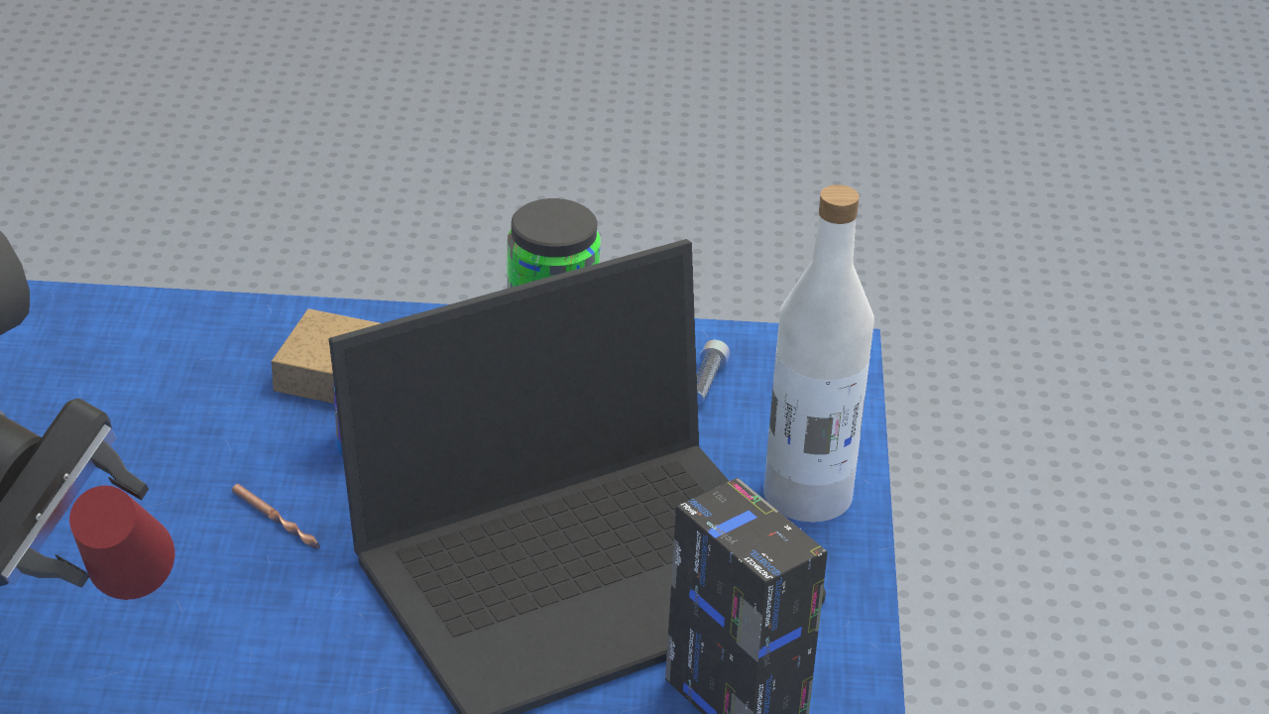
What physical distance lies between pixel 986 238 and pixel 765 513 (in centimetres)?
239.3

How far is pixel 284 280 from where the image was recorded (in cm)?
380.5

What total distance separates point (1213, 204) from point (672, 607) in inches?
102.94

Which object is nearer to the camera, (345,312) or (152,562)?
(152,562)

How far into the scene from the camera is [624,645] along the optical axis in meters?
1.788

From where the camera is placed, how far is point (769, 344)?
6.994ft

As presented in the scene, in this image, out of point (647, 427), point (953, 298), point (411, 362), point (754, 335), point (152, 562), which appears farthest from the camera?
point (953, 298)

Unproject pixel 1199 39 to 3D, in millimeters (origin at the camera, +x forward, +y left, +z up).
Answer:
(4590, -1127, 634)

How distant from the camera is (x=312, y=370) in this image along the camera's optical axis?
2.020 metres

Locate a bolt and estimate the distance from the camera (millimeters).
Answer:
[710,366], 2070 millimeters

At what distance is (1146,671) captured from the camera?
3136 mm

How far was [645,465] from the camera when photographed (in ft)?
6.446

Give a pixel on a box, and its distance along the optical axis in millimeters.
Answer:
[743,605], 1643 millimeters

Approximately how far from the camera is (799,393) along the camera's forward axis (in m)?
1.857

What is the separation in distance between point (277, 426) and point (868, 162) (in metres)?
2.321

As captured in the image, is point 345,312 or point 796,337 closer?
point 796,337

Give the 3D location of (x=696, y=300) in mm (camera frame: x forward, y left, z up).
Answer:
(3800, -102, 93)

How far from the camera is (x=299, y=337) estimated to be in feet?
6.746

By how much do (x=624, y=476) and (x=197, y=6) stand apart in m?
2.845
